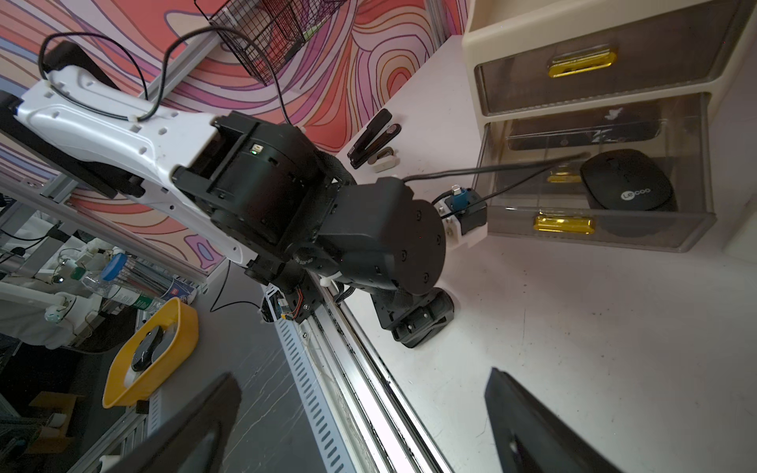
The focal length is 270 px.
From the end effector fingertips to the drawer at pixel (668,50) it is 13.5 inches.
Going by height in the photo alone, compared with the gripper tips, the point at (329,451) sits lower.
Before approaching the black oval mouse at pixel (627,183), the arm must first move 10.6 inches right and 0.4 inches up.
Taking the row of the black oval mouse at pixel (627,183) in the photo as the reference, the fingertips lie below it.
